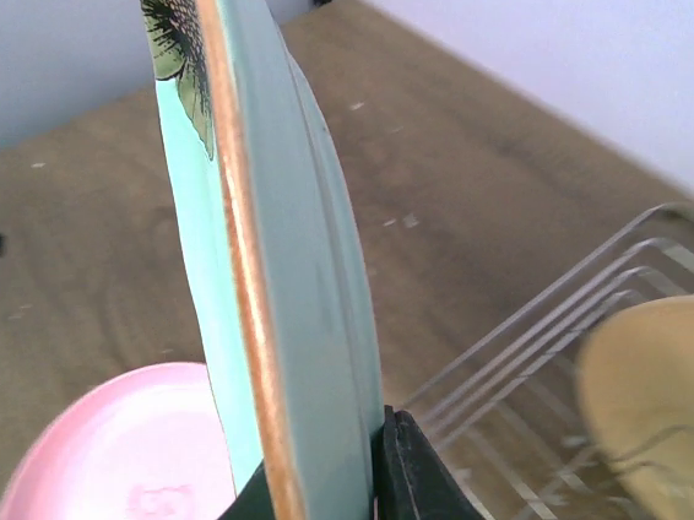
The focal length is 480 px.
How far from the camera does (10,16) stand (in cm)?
53.3

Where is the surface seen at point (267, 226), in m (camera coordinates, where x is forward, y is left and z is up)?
(0.059, 0.010, 0.004)

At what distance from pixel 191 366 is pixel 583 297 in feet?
1.075

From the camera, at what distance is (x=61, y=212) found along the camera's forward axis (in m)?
0.490

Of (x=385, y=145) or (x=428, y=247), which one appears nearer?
(x=428, y=247)

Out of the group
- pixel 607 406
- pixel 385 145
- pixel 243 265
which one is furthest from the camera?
pixel 385 145

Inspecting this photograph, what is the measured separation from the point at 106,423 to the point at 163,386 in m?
0.049

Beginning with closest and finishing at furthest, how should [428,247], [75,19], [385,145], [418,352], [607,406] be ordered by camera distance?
[607,406], [418,352], [428,247], [385,145], [75,19]

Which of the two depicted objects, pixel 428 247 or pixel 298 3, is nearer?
pixel 428 247

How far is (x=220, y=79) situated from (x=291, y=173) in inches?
0.62

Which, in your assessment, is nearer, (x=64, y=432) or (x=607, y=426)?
(x=607, y=426)

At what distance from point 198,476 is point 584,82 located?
52.0cm

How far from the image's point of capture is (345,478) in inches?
2.66

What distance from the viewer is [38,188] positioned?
513 millimetres

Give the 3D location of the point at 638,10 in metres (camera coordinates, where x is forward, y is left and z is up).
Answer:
(0.424, -0.257, 0.220)

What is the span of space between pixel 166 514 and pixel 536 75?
560 millimetres

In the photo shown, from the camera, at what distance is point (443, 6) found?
59.9 cm

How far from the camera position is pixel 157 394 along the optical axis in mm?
360

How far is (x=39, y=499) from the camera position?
0.320 m

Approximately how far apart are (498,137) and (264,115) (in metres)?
0.513

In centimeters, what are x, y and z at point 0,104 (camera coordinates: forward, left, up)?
(57.8, 42.4, 19.0)

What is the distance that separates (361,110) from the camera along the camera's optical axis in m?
0.564

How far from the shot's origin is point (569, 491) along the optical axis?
1.065ft
